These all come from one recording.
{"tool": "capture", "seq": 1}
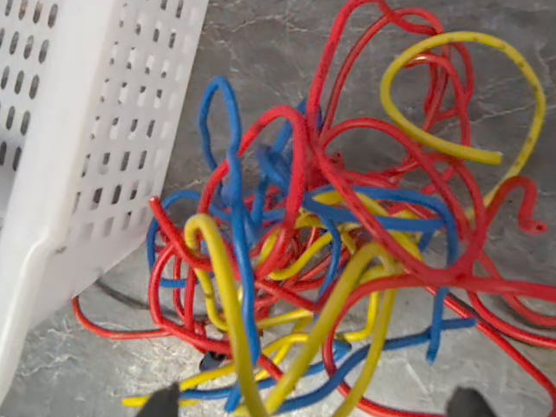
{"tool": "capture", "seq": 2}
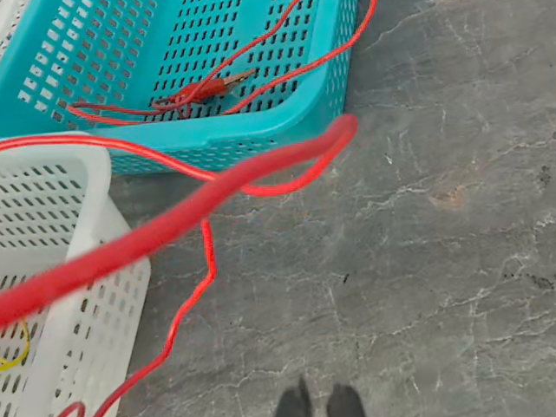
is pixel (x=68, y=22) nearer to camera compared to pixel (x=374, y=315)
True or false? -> False
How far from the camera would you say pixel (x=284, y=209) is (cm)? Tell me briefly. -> In camera coordinates, pixel (x=284, y=209) has a depth of 40 cm.
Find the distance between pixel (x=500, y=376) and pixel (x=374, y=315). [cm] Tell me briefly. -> Pixel (x=500, y=376) and pixel (x=374, y=315) sit about 7 cm from each other.
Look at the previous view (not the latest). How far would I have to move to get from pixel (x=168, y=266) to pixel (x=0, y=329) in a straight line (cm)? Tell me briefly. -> Measured in 3D, the distance from pixel (x=168, y=266) to pixel (x=0, y=329) is 10 cm.
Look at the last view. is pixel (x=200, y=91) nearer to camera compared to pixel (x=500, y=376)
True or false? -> False
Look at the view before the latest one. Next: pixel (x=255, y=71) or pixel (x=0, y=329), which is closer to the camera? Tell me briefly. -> Looking at pixel (x=255, y=71) and pixel (x=0, y=329), what sits nearer the lens is pixel (x=0, y=329).
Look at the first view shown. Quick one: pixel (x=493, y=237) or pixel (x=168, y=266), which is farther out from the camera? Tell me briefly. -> Of pixel (x=168, y=266) and pixel (x=493, y=237), the one farther from the camera is pixel (x=168, y=266).
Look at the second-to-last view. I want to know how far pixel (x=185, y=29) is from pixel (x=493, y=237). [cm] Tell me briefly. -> Measured in 3D, the distance from pixel (x=185, y=29) to pixel (x=493, y=237) is 13 cm.
